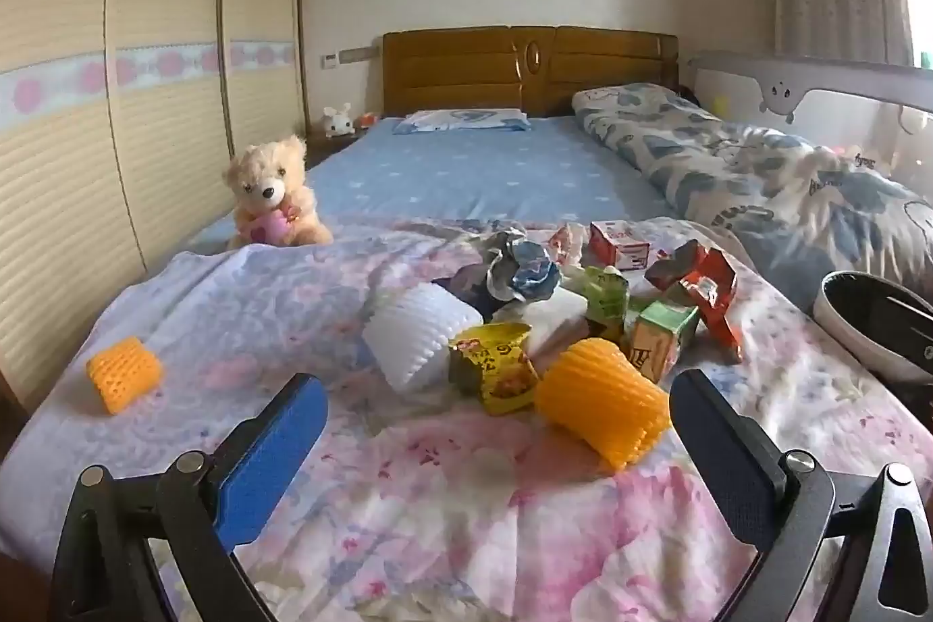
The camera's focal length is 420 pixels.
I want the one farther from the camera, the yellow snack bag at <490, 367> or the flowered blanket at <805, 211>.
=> The flowered blanket.
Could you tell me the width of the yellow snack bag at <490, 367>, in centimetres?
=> 5.8 centimetres.
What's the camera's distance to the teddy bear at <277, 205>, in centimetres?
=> 57.5 centimetres.
